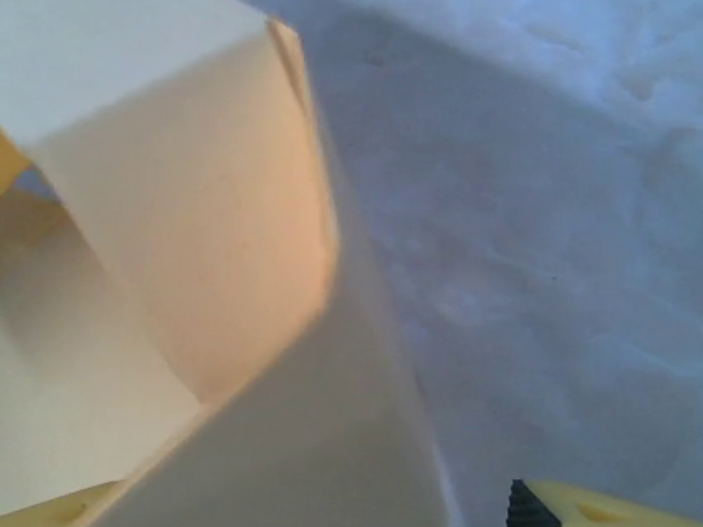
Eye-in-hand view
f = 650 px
Point (335, 46) sits 24 cm from the camera.
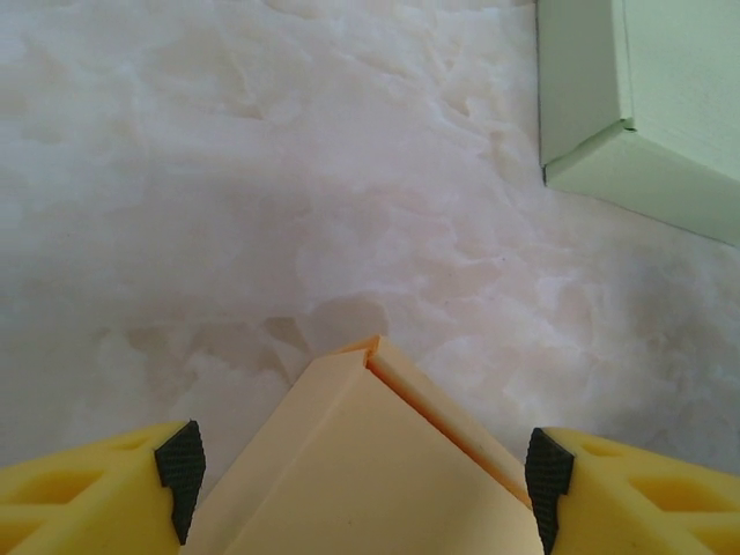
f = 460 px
Point (346, 311) sits 14 cm from the camera.
